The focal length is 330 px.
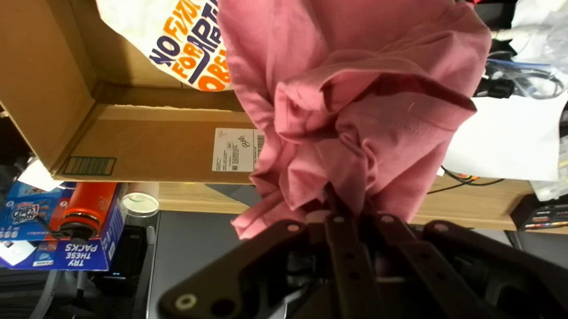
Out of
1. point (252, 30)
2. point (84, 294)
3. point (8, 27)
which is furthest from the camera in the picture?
point (84, 294)

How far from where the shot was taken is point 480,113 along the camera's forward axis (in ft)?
2.484

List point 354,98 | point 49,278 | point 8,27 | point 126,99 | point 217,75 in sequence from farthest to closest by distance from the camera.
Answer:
point 49,278, point 126,99, point 217,75, point 8,27, point 354,98

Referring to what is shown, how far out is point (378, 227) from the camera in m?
0.122

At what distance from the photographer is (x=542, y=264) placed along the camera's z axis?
0.101 meters

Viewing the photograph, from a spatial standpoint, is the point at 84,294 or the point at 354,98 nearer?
the point at 354,98

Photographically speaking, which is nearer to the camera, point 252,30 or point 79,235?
point 252,30

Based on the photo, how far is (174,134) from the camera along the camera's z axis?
600 mm

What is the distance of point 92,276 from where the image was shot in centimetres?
214.4

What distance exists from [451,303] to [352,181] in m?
0.078

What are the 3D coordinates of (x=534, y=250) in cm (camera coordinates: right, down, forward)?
(104.9, 37.6, 136.8)

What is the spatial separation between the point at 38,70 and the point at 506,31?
79.2cm

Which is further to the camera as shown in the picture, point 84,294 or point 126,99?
point 84,294

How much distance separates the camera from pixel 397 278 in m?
0.099

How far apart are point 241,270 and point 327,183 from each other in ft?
0.249

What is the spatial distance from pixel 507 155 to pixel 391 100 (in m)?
0.828

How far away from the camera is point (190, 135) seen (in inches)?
23.80

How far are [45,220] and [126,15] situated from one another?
0.523 meters

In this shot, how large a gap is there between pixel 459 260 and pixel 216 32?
20.56 inches

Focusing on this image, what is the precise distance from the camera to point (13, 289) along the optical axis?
5.963 feet

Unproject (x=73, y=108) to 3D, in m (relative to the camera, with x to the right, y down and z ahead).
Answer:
(-0.367, -0.091, 0.565)

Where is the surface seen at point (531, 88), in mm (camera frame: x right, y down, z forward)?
(517, -153, 684)

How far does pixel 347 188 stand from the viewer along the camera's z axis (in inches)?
5.90
